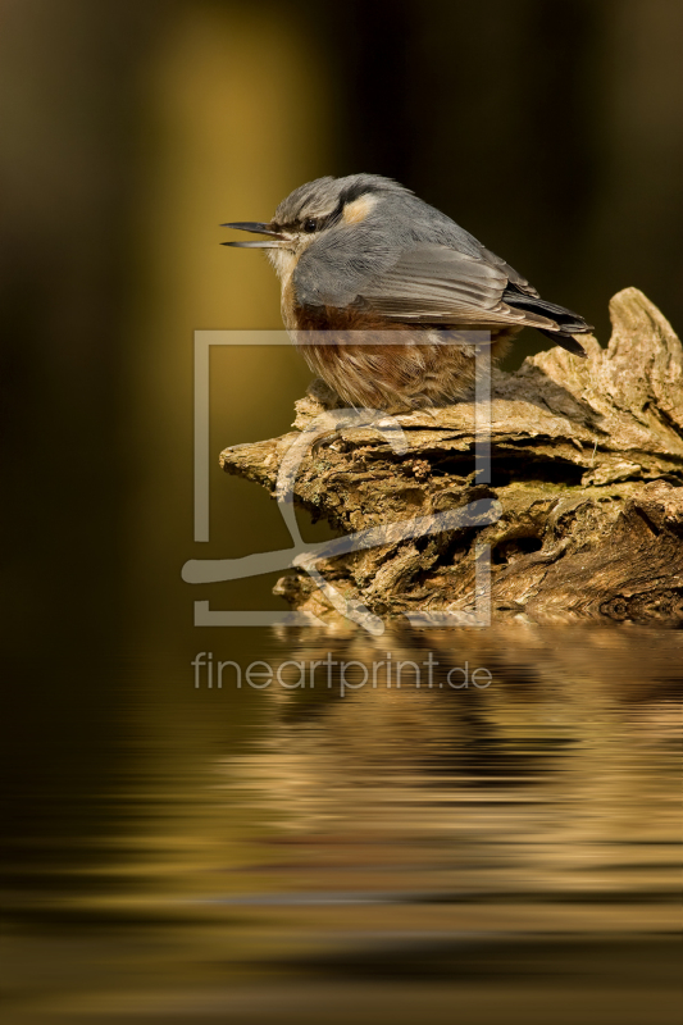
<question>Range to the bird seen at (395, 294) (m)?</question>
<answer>Roughly 0.514 metres</answer>
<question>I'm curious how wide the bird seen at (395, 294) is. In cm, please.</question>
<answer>Roughly 7.2 centimetres</answer>
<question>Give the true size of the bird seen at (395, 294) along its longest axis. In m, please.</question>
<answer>Roughly 0.128 metres</answer>
